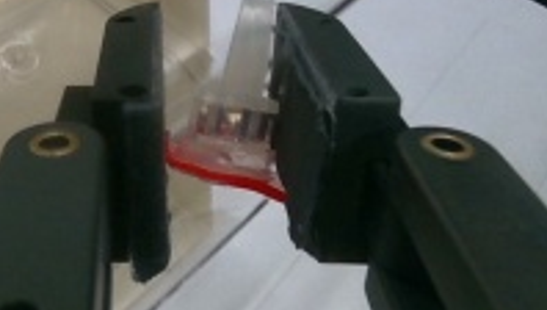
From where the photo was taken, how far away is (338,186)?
91 mm

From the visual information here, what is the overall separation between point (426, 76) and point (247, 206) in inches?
7.51

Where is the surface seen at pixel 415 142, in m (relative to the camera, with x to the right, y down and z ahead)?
(0.018, -0.002, 0.083)

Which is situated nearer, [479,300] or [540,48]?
[479,300]

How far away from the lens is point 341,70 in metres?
0.095

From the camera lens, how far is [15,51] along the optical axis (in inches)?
8.85

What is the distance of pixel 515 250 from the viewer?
0.218 feet

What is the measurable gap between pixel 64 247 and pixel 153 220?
0.084 feet

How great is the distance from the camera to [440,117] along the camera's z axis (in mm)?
448

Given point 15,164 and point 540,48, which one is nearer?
point 15,164

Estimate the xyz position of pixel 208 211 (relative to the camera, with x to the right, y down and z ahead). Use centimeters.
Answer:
(-3.9, 3.3, 35.2)

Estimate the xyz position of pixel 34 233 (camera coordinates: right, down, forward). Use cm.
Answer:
(-2.5, 0.8, 6.1)

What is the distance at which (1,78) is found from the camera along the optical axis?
21.7 cm

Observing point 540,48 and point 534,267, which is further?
point 540,48

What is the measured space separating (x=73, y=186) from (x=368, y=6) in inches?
18.29

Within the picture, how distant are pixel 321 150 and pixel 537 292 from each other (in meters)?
0.036

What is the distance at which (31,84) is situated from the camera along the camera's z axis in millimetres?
220

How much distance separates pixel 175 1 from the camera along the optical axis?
0.815 feet

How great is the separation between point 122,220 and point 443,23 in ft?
1.551

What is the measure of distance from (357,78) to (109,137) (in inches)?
1.51

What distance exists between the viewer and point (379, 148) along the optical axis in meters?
0.090
